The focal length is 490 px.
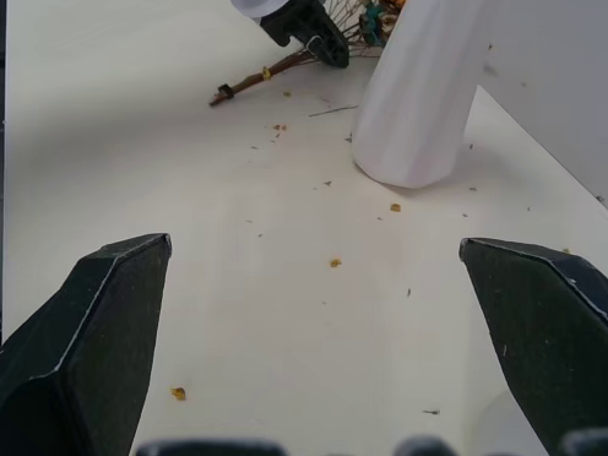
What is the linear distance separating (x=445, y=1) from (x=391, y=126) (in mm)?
81

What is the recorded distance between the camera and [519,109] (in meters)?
0.435

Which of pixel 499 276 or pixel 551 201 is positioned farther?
pixel 551 201

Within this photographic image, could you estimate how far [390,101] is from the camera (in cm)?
30.1

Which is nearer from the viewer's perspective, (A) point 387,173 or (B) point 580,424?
(B) point 580,424

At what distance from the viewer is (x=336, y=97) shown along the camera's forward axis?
1.320 ft

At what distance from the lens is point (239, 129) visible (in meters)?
0.358

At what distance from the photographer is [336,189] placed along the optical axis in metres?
0.336

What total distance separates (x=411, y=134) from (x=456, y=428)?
170 mm

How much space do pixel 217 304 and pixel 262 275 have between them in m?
0.033

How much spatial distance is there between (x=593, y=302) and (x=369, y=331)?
206 mm

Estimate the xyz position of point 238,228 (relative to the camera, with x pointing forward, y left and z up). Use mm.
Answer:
(300, 41, 0)

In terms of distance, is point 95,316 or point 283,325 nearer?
point 95,316

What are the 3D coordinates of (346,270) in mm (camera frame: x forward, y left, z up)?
(295, -25, -25)

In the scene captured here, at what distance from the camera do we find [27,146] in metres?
0.313

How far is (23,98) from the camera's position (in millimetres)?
342

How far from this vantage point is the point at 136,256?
0.083 meters

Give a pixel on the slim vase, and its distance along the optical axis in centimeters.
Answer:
(432, 68), 27.8 centimeters
